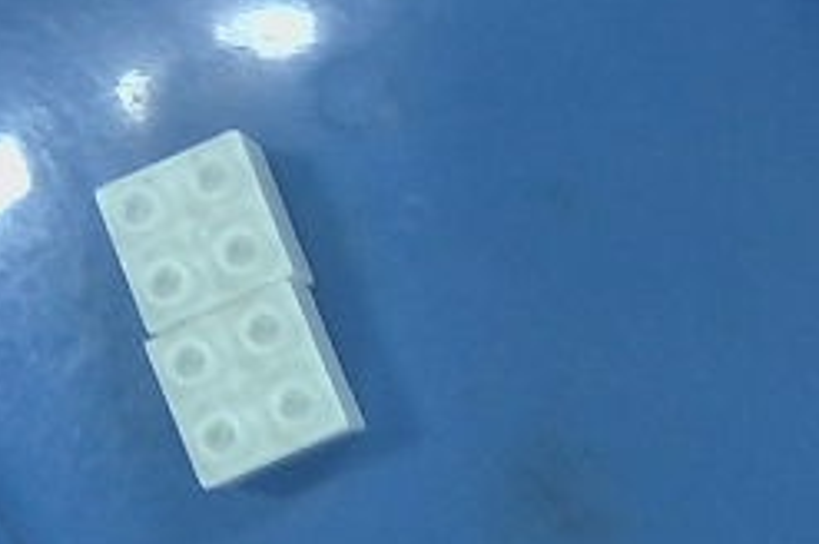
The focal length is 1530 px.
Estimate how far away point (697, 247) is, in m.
0.309
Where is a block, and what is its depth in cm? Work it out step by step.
Position in the image: (256, 389)
Edges: (174, 414), (331, 350)
Size in the image = sqrt((331 - 174)^2 + (414 - 350)^2) = 170 px
True size ≈ 3.4 cm
Distance = focal length * true size / size in the image = 1530 * 3.4 / 170 = 30.6 cm
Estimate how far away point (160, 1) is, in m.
0.328
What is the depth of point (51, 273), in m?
0.327
